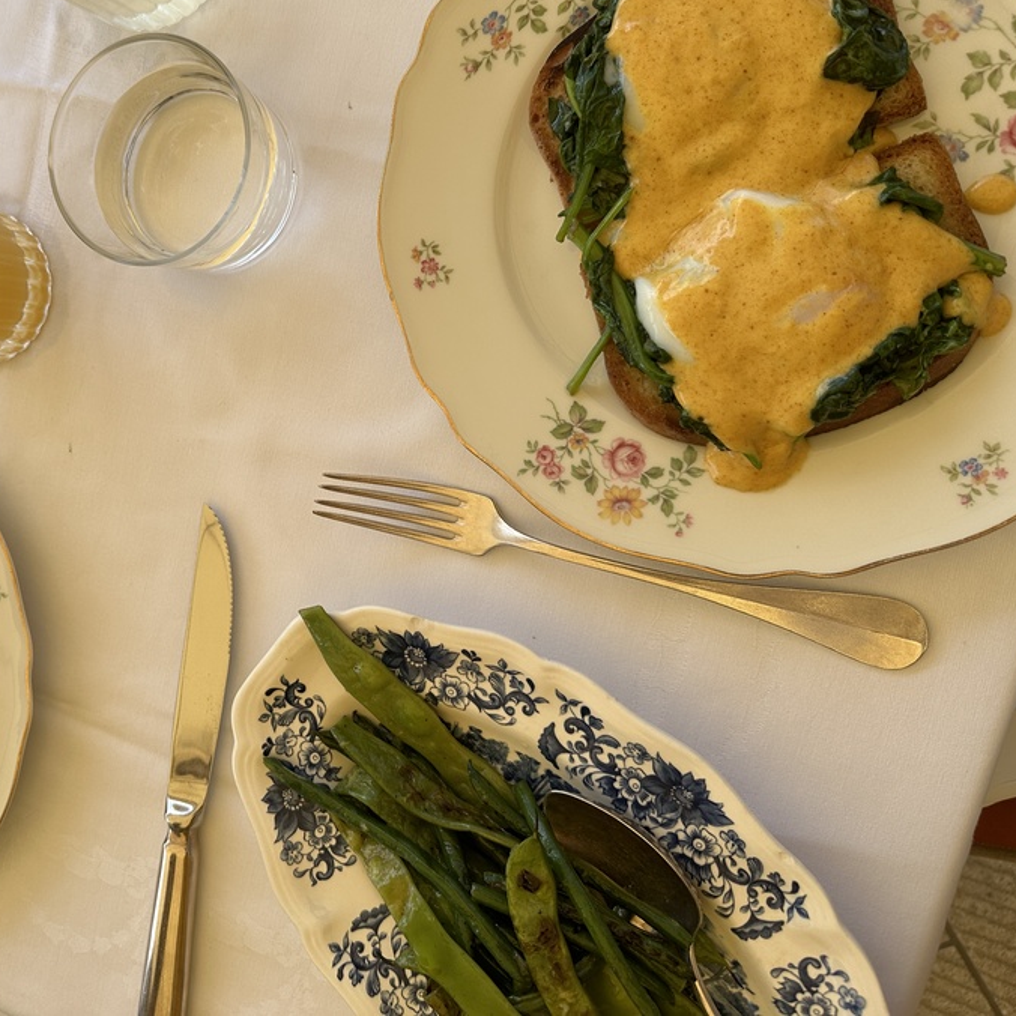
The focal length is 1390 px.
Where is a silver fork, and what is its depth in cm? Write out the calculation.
Location: (767, 604)
Edge pixels: (326, 486), (926, 645)
Apparent span = sqrt((926 - 326)**2 + (645 - 486)**2) = 621 px
True span ~ 17.0 cm
Depth = focal length * true span / apparent span = 1390 * 17.0 / 621 = 38.1 cm
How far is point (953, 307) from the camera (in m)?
0.36
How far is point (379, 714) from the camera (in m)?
0.40
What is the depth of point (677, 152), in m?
0.38
